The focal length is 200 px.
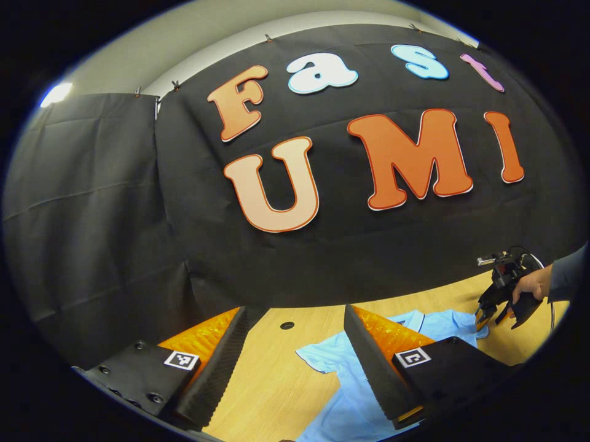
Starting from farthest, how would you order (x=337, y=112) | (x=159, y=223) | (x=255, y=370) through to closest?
(x=159, y=223) > (x=337, y=112) > (x=255, y=370)

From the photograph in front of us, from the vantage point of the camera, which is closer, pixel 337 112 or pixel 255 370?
pixel 255 370

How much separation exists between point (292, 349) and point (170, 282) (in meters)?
0.532

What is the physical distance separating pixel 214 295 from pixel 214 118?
2.743 feet

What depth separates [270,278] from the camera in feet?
2.414

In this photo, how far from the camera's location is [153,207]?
2.144 feet

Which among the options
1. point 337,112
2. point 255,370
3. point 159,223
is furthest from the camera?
point 159,223

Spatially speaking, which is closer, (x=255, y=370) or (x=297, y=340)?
(x=255, y=370)

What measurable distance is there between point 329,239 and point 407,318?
393 mm

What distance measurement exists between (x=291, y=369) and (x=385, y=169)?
692mm

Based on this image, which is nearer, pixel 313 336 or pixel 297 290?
pixel 313 336

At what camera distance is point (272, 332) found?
0.597 metres

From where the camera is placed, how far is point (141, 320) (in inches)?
17.81

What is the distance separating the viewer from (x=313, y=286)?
2.296 ft

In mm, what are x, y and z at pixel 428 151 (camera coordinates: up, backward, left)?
(236, -452, -395)

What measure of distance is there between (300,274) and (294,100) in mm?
691

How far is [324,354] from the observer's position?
428 mm

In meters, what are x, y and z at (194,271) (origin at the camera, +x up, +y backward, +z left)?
(-0.241, -0.730, 0.425)

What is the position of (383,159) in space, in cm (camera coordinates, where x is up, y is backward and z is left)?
(20.4, -50.8, -25.6)

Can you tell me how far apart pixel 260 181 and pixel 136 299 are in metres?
0.664

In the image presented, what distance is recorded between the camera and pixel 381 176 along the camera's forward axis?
52.4 cm

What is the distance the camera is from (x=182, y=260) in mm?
716

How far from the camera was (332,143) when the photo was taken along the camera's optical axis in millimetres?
542
